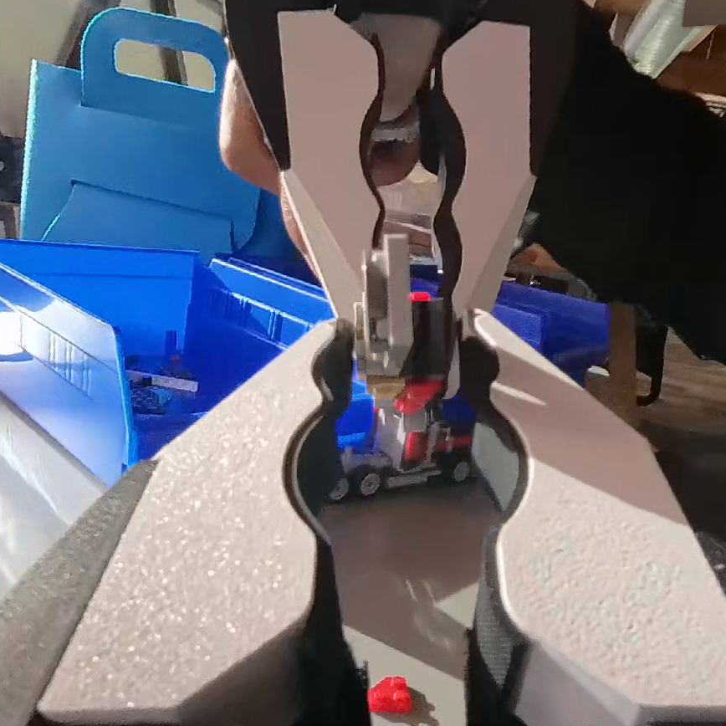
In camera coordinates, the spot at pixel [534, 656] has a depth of 6.6 centimetres.
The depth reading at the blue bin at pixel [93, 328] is 37.2 centimetres.
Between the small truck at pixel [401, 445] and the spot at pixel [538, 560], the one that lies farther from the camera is the small truck at pixel [401, 445].
